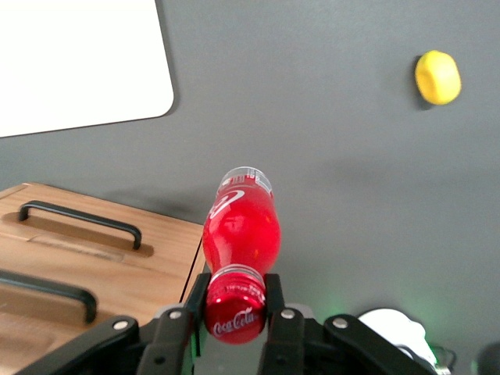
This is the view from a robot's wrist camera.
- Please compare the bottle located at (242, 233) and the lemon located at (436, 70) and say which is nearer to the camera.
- The bottle.
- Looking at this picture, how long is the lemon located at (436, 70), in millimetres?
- 84 millimetres end to end.
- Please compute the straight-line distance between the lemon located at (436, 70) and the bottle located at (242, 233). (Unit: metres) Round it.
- Around 0.44 metres.
